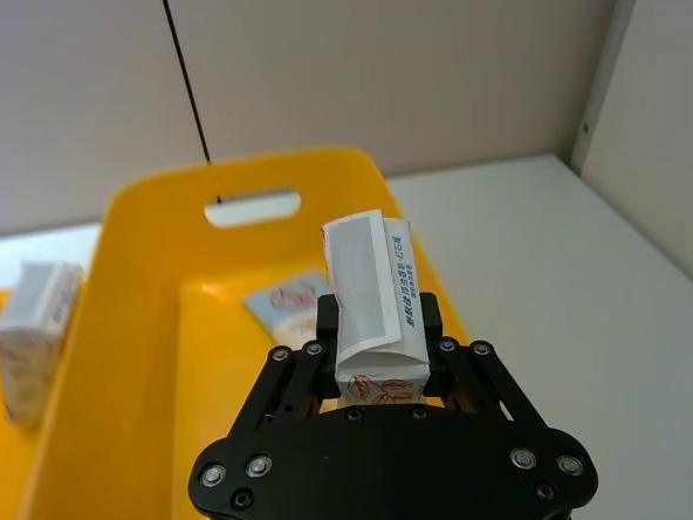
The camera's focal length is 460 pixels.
Is it point x=200, y=418 or point x=575, y=100 that's closer to the camera?
[a] point x=200, y=418 [b] point x=575, y=100
a
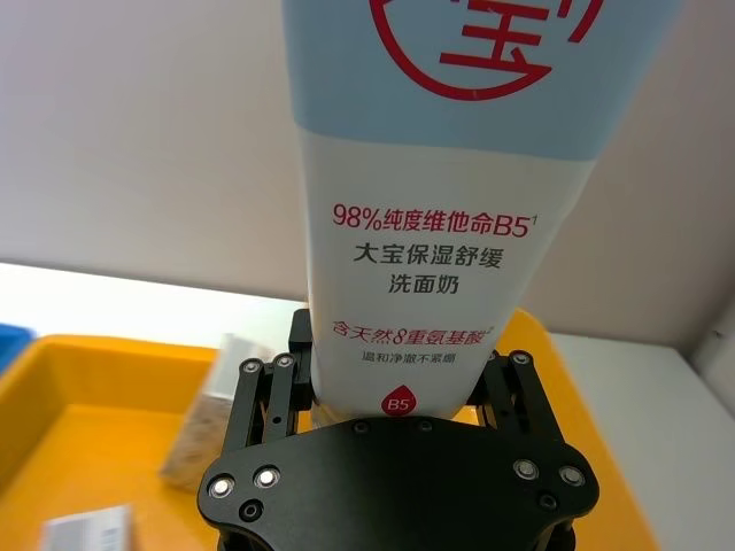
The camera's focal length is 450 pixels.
Is it the tall pale-blue face-wash tube located at x=442, y=230 or point x=611, y=530 that's closer to the camera?
[a] the tall pale-blue face-wash tube located at x=442, y=230 [b] point x=611, y=530
a
